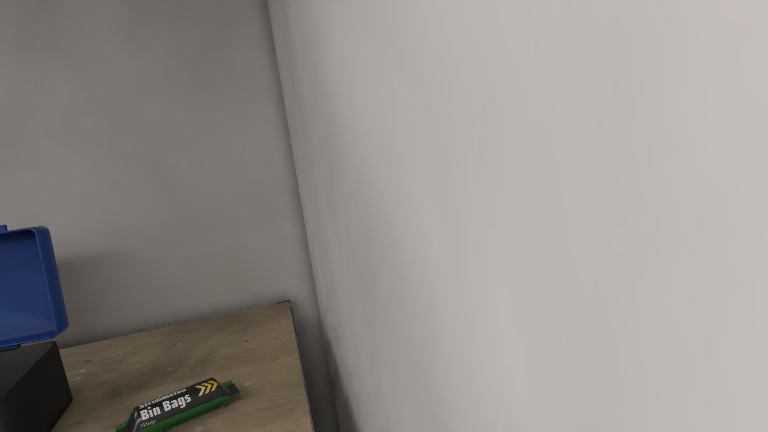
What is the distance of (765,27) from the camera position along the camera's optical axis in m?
0.079

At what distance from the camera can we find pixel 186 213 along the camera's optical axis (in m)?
1.279

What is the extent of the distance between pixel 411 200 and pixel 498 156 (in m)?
0.121

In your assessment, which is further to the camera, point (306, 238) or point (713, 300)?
point (306, 238)

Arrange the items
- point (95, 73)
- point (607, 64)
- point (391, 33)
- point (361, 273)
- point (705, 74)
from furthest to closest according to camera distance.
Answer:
point (95, 73) → point (361, 273) → point (391, 33) → point (607, 64) → point (705, 74)

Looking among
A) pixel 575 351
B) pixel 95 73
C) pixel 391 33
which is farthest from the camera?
pixel 95 73

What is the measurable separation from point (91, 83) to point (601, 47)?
1.300 meters

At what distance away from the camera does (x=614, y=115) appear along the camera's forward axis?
0.379ft

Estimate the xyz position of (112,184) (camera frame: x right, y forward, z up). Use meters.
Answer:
(-0.630, 1.229, 0.073)

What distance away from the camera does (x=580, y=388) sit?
0.151 m

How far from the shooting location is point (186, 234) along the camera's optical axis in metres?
1.288

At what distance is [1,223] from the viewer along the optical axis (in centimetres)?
119.0

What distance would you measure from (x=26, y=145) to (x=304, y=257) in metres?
0.672

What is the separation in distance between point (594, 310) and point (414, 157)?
0.152m

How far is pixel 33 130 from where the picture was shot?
1171 mm

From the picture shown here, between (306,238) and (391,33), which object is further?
(306,238)

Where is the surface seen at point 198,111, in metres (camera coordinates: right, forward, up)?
(-0.435, 1.243, 0.245)

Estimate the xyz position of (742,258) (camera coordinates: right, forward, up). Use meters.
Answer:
(0.061, 0.090, -0.007)

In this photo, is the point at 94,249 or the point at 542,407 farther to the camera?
the point at 94,249

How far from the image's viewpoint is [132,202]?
49.06 inches

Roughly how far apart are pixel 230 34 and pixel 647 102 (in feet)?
4.135

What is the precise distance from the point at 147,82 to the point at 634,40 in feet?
4.190

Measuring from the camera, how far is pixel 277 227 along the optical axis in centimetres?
133.7
